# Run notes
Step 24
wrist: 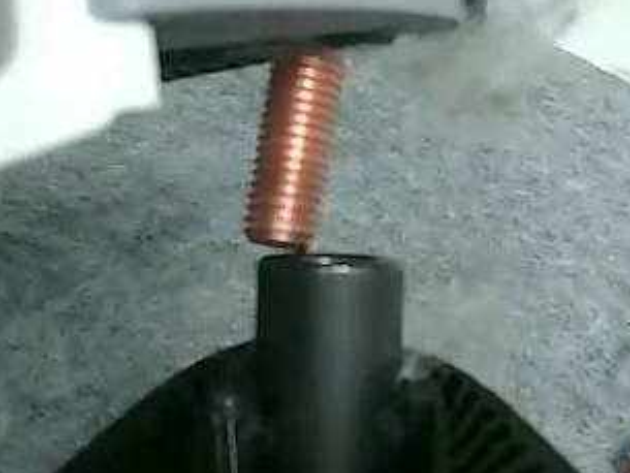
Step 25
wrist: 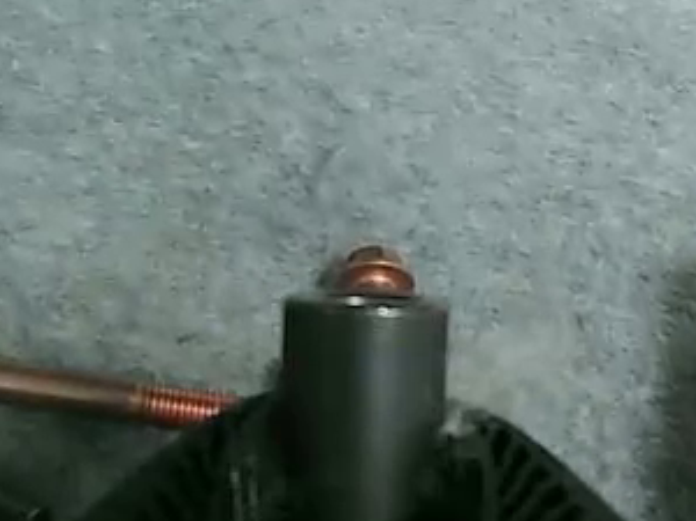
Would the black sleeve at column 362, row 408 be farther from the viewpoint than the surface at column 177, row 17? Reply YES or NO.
NO
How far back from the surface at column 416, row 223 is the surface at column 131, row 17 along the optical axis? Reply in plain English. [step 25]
Roughly 1.8 inches farther from the camera.
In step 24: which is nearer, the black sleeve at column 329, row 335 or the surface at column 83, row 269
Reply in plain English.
That's the black sleeve at column 329, row 335.
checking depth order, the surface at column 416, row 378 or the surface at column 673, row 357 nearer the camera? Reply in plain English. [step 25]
The nearer one is the surface at column 416, row 378.
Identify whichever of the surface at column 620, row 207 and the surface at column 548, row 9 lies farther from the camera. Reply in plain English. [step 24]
That would be the surface at column 548, row 9.
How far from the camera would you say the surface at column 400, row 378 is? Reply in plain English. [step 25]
It's roughly 4.6 inches from the lens.
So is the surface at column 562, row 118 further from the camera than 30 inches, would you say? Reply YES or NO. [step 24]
NO
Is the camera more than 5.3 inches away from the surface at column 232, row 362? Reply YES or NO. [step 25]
YES
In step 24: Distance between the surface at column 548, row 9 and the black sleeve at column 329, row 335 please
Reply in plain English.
Around 16.0 inches.
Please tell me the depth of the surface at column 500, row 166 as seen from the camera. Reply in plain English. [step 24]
That's 15.2 inches.
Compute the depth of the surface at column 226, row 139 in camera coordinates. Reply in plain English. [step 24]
About 14.1 inches.
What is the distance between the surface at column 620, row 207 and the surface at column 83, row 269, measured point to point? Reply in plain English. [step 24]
roughly 8.6 inches
